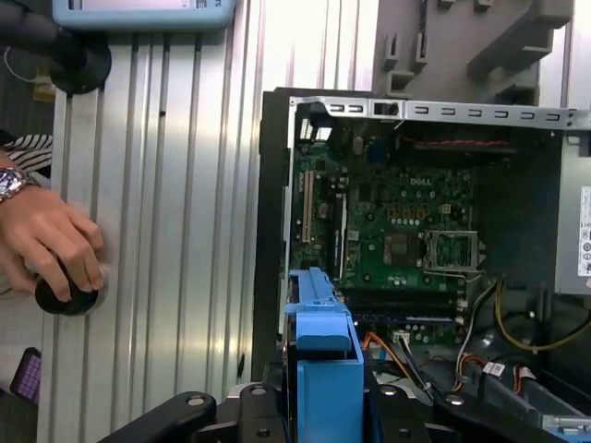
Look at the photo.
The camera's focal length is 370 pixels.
Between the point at <80, 136> and the point at <68, 130>, what's the distance?
(1) 15.6cm (2) 7.9cm (3) 4.0cm (4) 2.0cm
4
In this photo, does the point at <215, 407> lie less than 4.9cm from the point the shot was taken from?
(1) Yes (2) No
2
Is the point at <525, 173> further back in the scene than the point at <484, 319>?
(1) Yes (2) No
2
how far the point at <484, 319> from the point at <43, 185>
(1) 79.2cm (2) 38.1cm
1
Please determine whether the point at <43, 185> is closer to the camera than the point at <80, 136>.
(1) Yes (2) No
2
